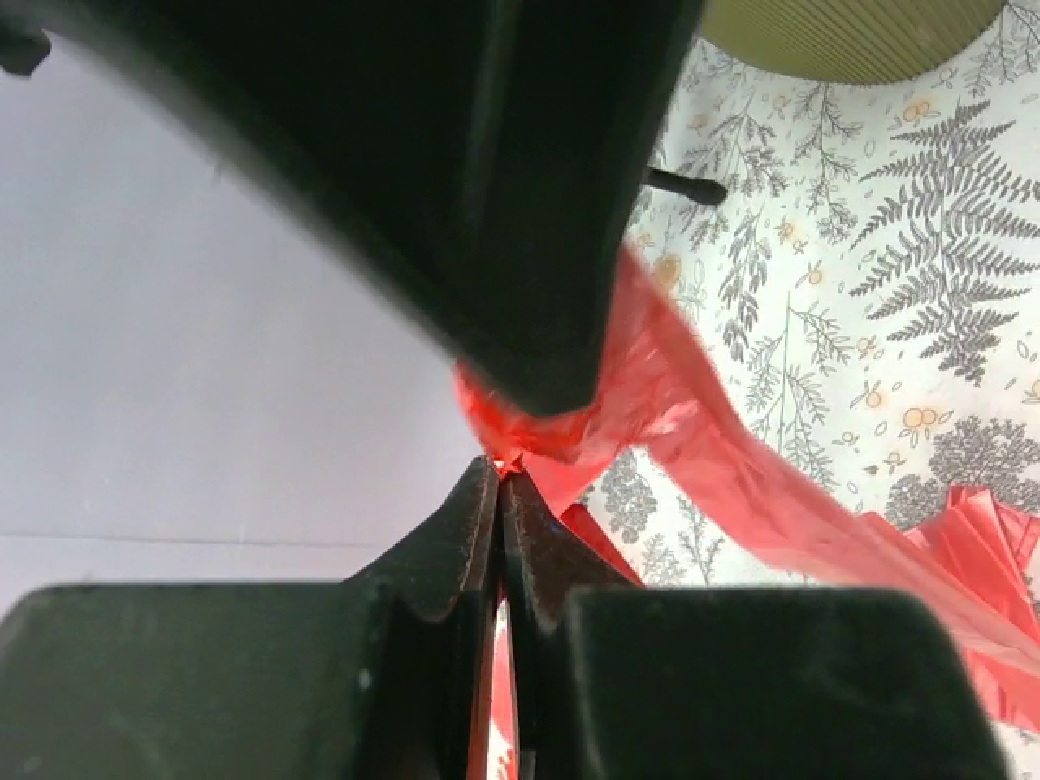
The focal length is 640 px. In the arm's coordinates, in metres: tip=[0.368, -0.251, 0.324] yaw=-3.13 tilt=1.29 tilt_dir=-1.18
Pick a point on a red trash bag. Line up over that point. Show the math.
Red trash bag: at (662, 402)
Going straight down, the gripper lands at: (957, 510)
Error right in the image ≈ 0.019 m (as if seen from straight overhead; perspective puts the point's pixel left of the landing spot)
Error up in the image ≈ 0.019 m
Image right, in the arm's axes = (cos(yaw), sin(yaw)) = (cos(-3.13), sin(-3.13)) = (-1.000, -0.012)
Image up, in the arm's axes = (-sin(yaw), cos(yaw)) = (0.012, -1.000)
Move = error right × image right + error up × image up = 0.019 × (-1.000, -0.012) + 0.019 × (0.012, -1.000) = (-0.019, -0.019) m
Goal = tip + move = (0.368, -0.251) + (-0.019, -0.019) = (0.349, -0.270) m
Distance to move = √((-0.019)² + (-0.019)²) = 0.027 m
Lined up before moving (within 0.02 m)? 0.027 ≥ 0.02, so no
